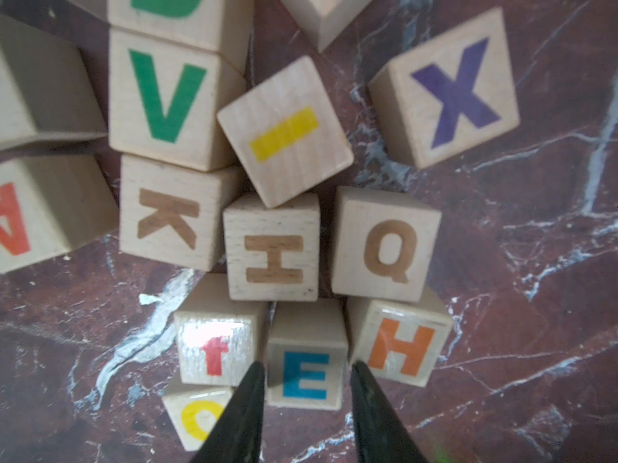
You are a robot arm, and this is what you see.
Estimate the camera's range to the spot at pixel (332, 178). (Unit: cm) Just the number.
10.6

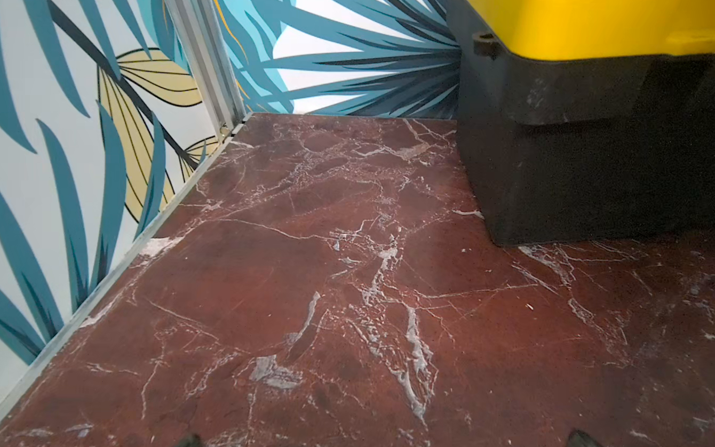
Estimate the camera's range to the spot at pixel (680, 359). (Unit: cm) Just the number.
18.7

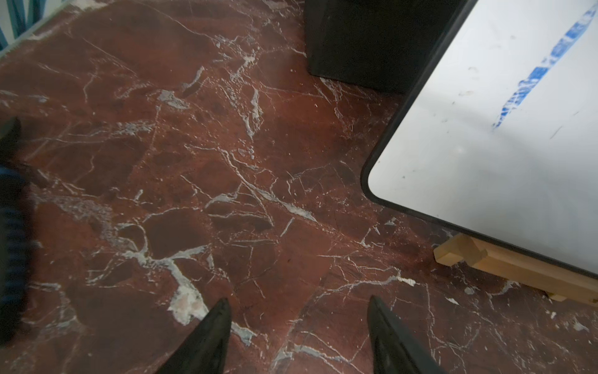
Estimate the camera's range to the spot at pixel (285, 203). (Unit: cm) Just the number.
20.7

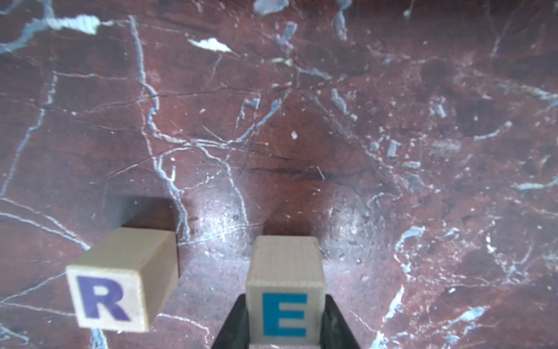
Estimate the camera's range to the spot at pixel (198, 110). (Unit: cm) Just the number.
9.8

